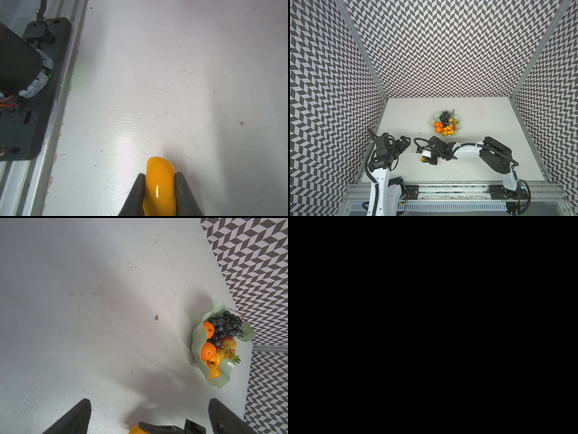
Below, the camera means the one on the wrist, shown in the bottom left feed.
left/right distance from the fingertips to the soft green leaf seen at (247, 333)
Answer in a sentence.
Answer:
It comes to 0.306 meters to the right.
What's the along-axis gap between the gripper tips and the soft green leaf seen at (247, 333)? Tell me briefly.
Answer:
0.255 meters along the approach axis.
